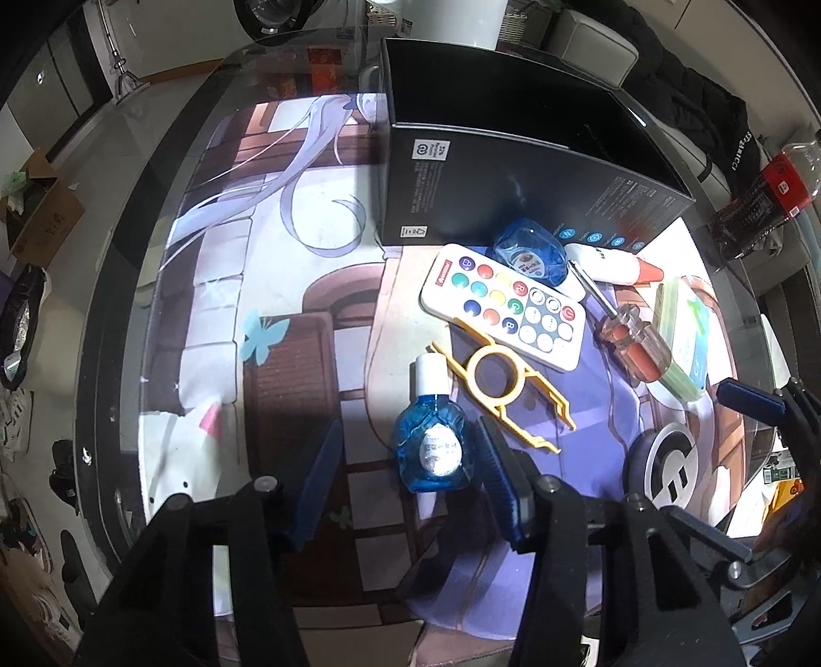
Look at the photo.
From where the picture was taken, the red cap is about 157 mm away.
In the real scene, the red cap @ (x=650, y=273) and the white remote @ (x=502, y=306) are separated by 115 mm, point to point.
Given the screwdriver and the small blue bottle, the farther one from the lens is the screwdriver.
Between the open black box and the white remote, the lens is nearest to the open black box.
